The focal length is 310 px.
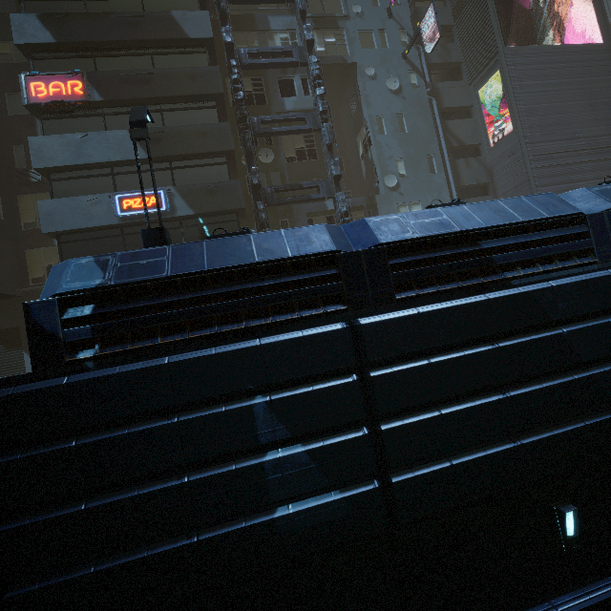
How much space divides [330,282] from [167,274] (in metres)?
3.08

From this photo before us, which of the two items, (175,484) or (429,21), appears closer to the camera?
(175,484)

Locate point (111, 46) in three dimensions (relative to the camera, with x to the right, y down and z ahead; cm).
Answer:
(-954, -1273, 1501)

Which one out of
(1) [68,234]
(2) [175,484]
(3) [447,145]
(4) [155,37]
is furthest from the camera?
(3) [447,145]

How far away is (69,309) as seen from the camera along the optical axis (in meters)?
5.24

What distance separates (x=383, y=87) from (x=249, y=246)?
20355 mm

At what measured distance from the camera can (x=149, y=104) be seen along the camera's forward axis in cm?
1509

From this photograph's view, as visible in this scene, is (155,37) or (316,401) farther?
(155,37)

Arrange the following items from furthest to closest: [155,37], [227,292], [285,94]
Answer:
[285,94] > [155,37] > [227,292]

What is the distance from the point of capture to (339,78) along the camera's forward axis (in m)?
21.2

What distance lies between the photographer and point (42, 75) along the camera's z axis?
556 inches

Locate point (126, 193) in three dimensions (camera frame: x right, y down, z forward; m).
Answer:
(-8.29, -5.20, 14.16)

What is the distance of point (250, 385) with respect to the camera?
5121 mm

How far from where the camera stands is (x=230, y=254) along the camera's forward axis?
19.6 feet

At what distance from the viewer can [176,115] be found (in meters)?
15.3

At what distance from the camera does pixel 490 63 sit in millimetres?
21031

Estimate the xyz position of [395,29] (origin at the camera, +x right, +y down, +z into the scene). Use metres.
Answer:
(6.13, -18.77, 20.75)

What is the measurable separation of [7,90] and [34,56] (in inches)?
163

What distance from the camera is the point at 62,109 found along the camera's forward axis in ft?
47.3

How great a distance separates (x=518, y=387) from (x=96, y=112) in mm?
19956

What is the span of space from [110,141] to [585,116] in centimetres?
2937

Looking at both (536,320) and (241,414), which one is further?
(536,320)

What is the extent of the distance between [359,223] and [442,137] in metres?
18.7
